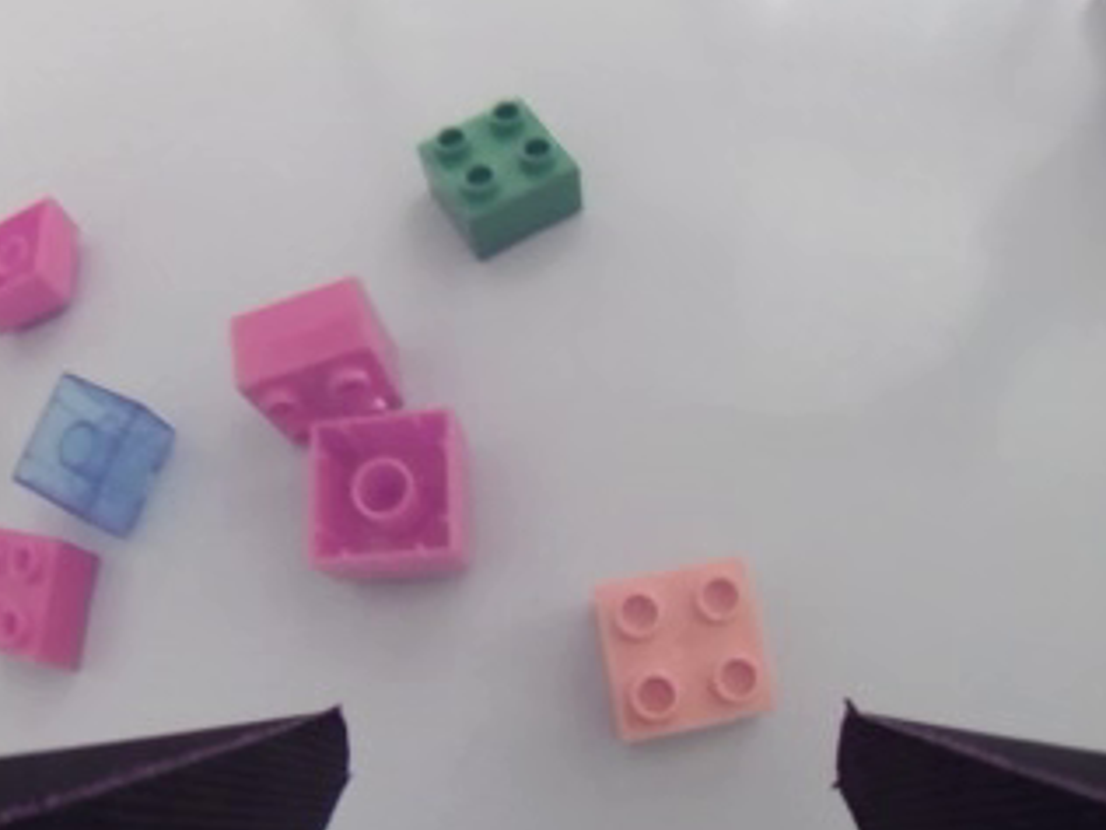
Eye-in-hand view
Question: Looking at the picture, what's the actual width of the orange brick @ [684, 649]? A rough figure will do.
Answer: About 3 centimeters.

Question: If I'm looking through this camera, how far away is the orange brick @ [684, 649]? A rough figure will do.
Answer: About 15 centimeters.

